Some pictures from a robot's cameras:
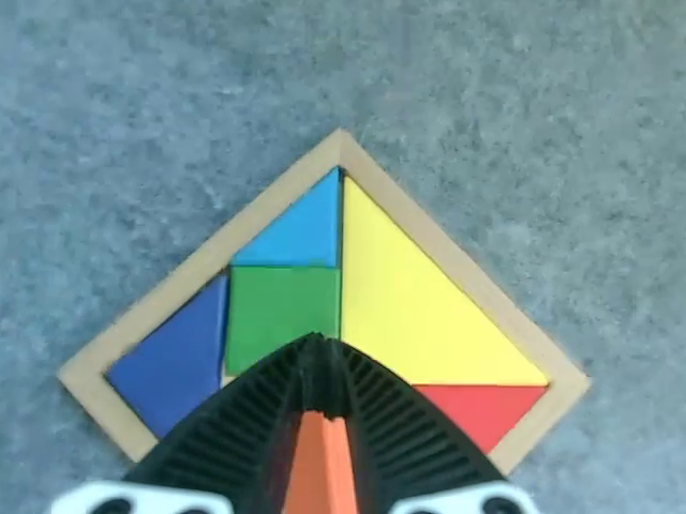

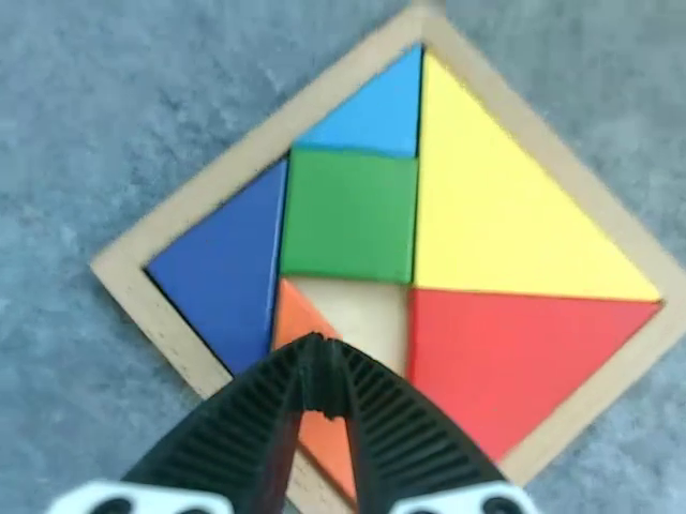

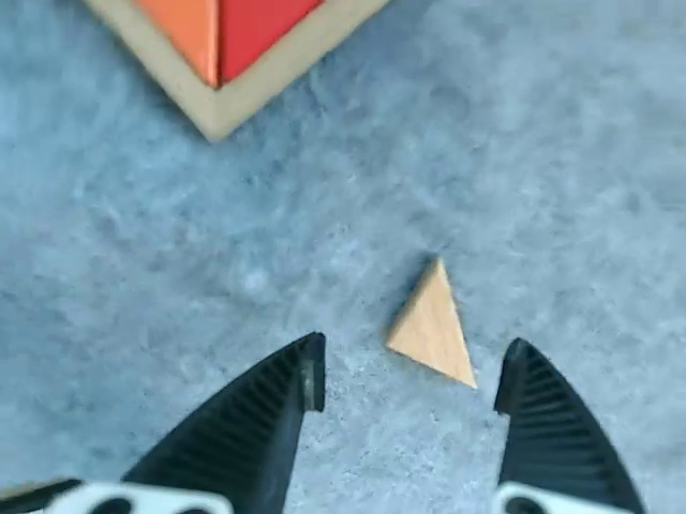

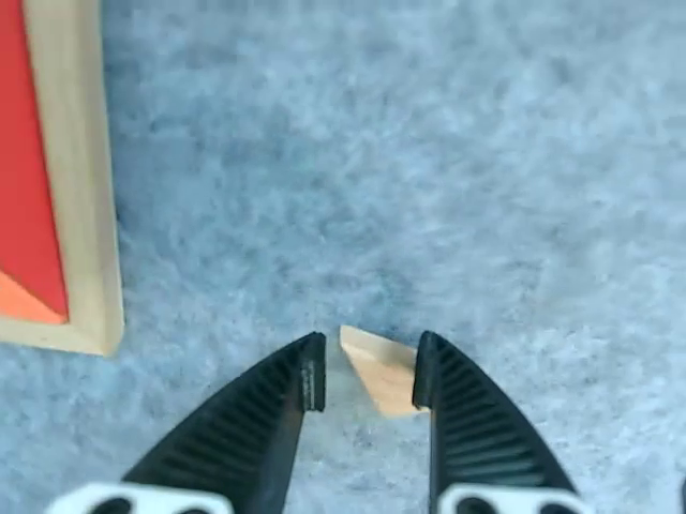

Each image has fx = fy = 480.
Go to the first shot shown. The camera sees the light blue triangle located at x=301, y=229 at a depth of 16 cm.
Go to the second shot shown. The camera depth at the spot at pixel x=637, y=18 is 15 cm.
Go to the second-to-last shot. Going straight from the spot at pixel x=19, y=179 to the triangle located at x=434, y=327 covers 13 cm.
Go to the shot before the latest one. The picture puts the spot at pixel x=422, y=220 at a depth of 15 cm.
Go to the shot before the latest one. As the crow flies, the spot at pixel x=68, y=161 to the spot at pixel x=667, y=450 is 22 cm.
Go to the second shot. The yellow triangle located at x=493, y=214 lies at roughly 13 cm from the camera.
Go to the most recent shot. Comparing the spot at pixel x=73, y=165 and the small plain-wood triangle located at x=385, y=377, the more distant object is the small plain-wood triangle located at x=385, y=377.
